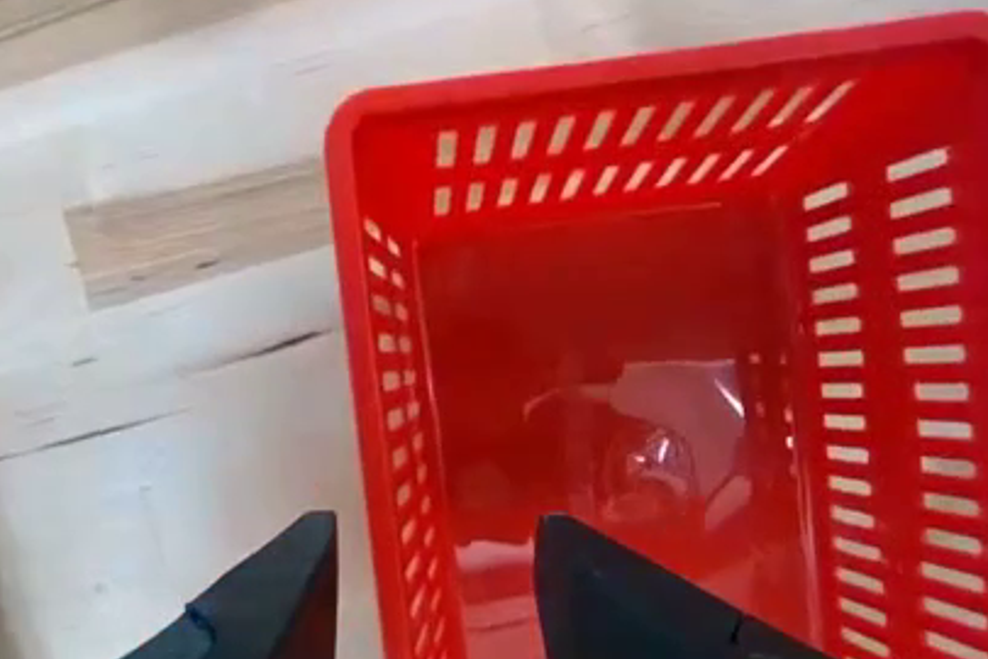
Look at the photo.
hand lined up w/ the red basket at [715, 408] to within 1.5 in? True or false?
false
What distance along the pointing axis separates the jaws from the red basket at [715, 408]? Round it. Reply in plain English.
The fingertips would draw level with the red basket at [715, 408] after a forward move of 3 in.
